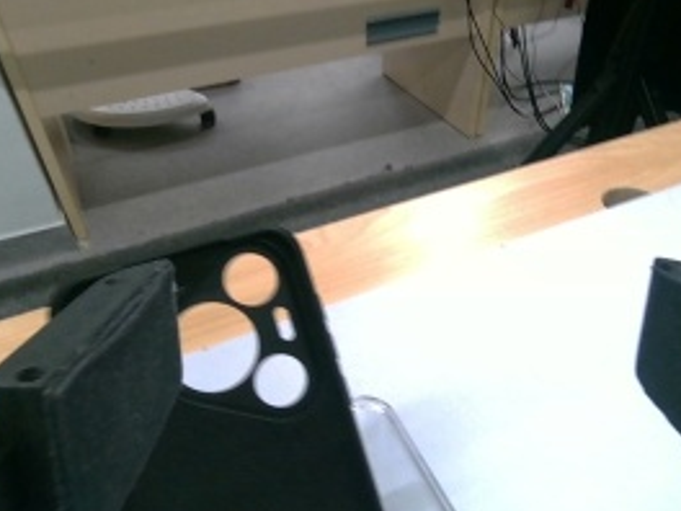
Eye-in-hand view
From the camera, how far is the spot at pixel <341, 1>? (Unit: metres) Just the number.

1.329

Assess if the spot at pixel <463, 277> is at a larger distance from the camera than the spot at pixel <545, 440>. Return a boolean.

true

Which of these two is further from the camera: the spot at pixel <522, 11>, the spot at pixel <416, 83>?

spot at pixel <416, 83>

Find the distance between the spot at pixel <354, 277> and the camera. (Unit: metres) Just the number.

0.383

